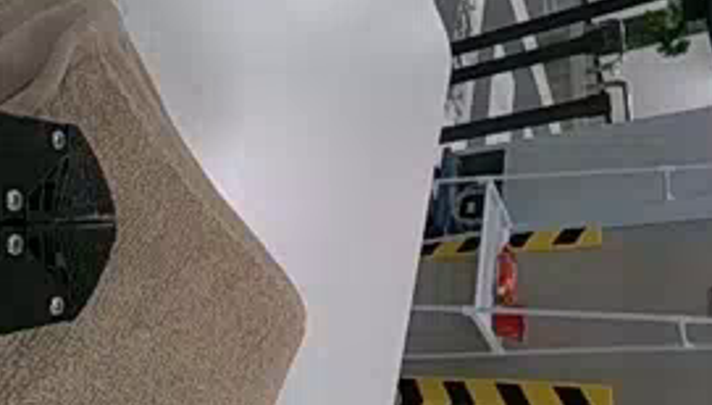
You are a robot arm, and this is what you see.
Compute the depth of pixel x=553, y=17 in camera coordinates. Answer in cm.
190.2 centimeters
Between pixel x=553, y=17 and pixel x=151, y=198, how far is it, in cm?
191.9 centimeters
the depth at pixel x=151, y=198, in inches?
8.6 inches
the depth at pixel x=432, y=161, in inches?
23.2 inches
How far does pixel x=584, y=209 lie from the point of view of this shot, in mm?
2271 millimeters
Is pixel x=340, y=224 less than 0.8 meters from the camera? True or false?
true
